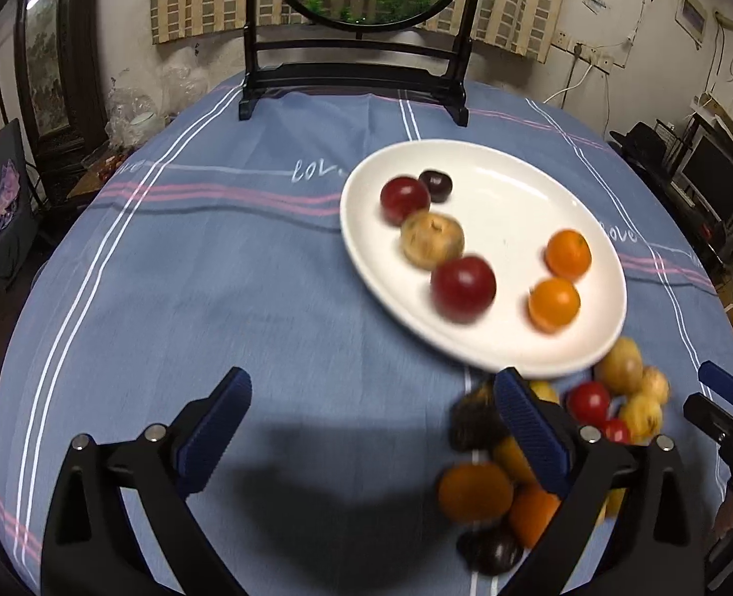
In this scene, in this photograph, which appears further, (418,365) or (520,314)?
(520,314)

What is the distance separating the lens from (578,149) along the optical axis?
403 millimetres

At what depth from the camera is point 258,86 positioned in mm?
385

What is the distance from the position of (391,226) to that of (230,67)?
1.138 meters

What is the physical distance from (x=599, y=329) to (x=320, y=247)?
8.81 inches

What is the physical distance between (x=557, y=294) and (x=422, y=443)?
0.421ft

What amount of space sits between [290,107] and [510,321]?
0.410 meters

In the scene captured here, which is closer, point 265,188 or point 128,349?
point 128,349

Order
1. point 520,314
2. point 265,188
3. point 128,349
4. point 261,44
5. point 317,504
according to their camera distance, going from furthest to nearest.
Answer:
point 261,44, point 265,188, point 520,314, point 128,349, point 317,504

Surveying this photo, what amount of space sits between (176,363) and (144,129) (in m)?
1.158

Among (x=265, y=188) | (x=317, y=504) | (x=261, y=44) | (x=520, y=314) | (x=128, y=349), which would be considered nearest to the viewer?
(x=317, y=504)

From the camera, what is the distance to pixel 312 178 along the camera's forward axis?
273 millimetres

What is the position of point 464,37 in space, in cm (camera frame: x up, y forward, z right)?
(41.3, 33.9, 15.6)

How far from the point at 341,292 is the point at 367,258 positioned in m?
0.029

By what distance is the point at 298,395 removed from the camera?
16.5cm

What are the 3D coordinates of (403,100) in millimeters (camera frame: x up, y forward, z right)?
(338, 445, 63)

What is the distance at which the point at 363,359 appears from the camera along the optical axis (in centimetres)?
18.0

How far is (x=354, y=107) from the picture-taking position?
38.9 centimetres

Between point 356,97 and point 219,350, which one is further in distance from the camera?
point 356,97

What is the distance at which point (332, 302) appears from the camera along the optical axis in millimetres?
200

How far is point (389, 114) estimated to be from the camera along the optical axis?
395mm

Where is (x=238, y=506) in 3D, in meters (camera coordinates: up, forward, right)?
(-0.111, 0.124, -0.067)

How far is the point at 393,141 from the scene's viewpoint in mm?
337
